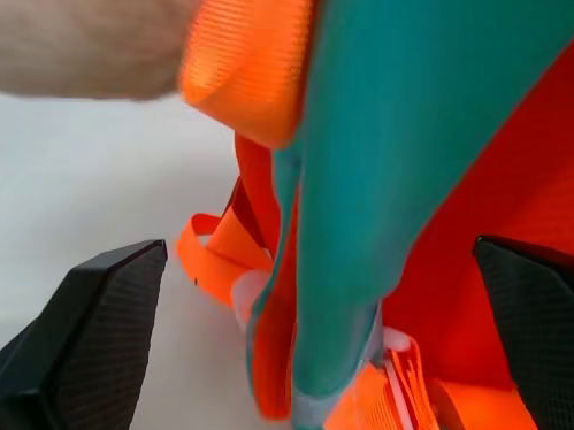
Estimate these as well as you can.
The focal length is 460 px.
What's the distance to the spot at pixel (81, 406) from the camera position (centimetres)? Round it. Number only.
6

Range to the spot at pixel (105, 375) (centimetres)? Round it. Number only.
7

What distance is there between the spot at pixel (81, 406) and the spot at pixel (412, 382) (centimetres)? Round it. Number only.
9

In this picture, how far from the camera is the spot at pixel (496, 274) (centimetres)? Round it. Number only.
9

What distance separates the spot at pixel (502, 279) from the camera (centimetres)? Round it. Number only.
9

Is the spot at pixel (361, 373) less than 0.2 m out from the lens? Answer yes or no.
Yes

